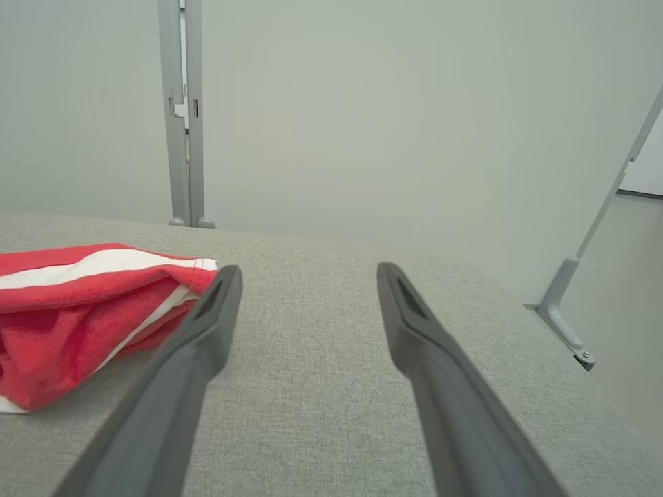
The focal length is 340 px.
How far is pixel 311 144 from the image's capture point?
0.741 metres

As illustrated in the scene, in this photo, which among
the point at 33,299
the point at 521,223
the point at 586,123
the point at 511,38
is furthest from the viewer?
the point at 521,223

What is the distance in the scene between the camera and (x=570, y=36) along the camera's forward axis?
69.5 cm

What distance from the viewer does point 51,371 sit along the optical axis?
0.576 feet

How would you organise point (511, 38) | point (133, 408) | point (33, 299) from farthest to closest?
point (511, 38), point (33, 299), point (133, 408)

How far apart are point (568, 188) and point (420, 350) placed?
955 mm

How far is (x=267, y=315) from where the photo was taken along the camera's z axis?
1.030 ft

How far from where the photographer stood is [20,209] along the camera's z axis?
711mm

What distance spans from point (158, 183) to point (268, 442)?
26.78 inches

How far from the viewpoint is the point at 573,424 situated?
280 mm

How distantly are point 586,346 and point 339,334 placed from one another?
89.6cm

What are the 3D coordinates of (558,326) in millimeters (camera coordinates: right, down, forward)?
(609, 210, 968)

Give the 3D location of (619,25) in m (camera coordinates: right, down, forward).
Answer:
(0.569, -0.440, 0.690)

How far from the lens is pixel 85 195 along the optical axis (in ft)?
2.355

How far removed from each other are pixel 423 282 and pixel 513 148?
21.10 inches

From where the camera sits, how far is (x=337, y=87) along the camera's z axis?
2.274ft

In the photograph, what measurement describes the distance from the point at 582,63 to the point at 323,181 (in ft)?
1.897

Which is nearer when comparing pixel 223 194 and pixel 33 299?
pixel 33 299

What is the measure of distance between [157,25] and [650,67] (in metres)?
1.001

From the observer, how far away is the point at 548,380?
1.047 feet

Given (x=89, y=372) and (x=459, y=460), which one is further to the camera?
(x=89, y=372)

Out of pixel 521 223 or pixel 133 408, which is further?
pixel 521 223

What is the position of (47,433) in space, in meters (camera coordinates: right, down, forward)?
(-0.170, 0.112, 0.182)
